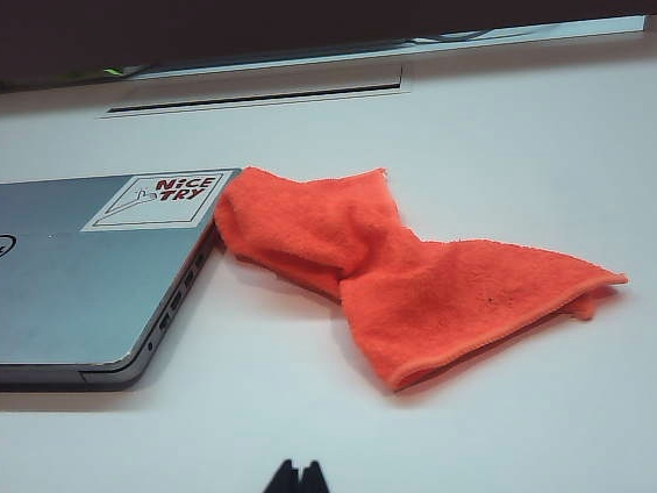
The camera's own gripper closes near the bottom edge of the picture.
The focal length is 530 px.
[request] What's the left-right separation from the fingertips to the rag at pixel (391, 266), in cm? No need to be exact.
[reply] 3 cm right, more or less.
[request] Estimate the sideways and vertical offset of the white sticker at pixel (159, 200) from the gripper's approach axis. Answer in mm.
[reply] Move the gripper 147 mm left and 83 mm down.
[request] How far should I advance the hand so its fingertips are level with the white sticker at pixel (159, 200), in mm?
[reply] 318 mm or so.
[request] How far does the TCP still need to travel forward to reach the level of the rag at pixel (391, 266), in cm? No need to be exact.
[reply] 19 cm forward.
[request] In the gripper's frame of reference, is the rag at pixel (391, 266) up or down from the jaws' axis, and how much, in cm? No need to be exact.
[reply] The up/down move of the end effector in its own frame that lines it up with the rag at pixel (391, 266) is 7 cm down.
